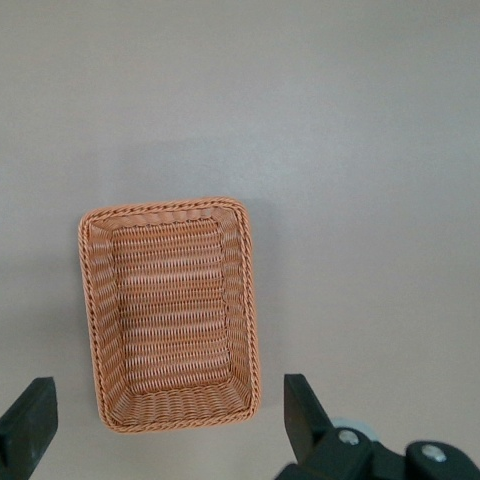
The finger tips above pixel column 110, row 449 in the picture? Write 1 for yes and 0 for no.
1
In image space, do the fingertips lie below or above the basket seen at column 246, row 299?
below
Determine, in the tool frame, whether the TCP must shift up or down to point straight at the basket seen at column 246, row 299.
down
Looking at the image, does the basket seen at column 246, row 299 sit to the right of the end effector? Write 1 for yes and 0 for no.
1
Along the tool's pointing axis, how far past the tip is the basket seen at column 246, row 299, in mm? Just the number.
394
